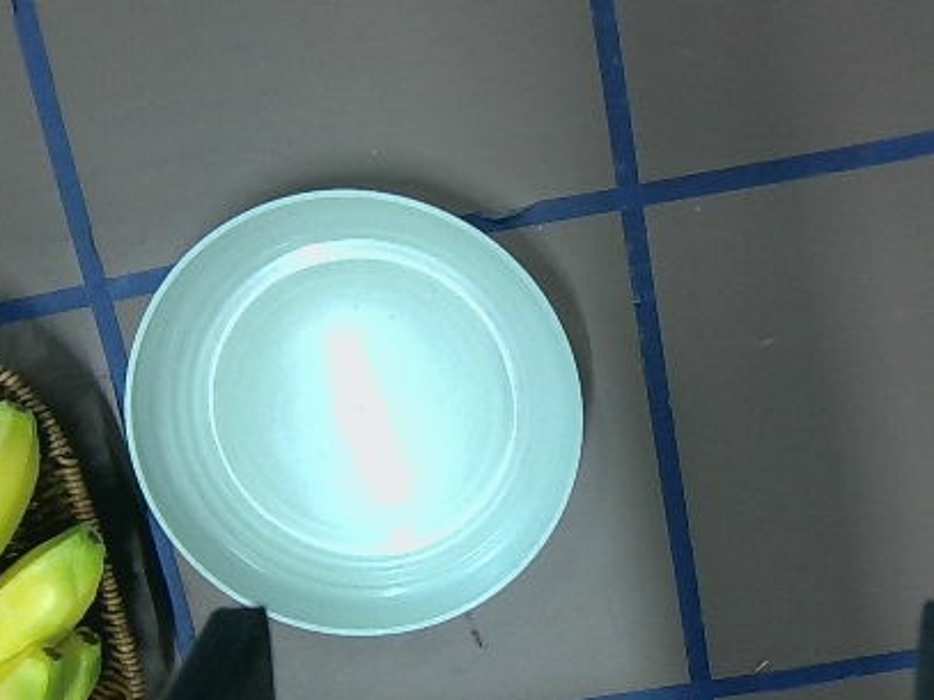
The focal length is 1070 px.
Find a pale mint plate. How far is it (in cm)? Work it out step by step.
Pixel: (356, 423)
Edge pixels: (127, 411), (581, 411)
Apparent size = 581 − 127 = 454 px
True size ≈ 19.5 cm
Depth = focal length × true size / apparent size = 1070 × 19.5 / 454 = 46.0 cm
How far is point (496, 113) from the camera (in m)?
0.453
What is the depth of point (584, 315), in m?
0.472
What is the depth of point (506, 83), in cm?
45.1
